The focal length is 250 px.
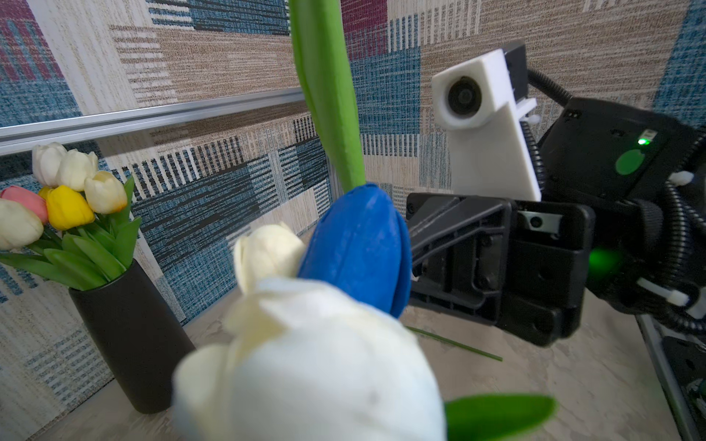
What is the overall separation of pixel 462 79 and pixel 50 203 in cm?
38.9

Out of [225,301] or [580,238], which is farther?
[225,301]

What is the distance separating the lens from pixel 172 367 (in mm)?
370

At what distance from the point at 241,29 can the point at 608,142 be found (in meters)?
0.64

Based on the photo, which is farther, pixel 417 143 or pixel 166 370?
pixel 417 143

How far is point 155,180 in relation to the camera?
1.542 feet

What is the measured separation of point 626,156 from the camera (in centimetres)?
15.0

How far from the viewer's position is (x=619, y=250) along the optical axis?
17.6 cm

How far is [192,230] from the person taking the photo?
0.54 m

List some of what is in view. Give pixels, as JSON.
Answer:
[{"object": "white tulip", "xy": [313, 363]}]

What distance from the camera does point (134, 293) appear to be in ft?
1.07

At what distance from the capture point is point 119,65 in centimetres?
39.6

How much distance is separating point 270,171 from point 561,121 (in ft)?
2.01

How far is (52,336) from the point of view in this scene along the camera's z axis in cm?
38.7

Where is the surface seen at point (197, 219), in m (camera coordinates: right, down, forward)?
(-0.310, 0.014, 0.543)

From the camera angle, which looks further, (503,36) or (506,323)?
(503,36)

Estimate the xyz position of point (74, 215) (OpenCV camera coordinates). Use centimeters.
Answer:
(-28.1, 0.2, 26.2)

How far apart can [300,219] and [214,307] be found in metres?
0.34
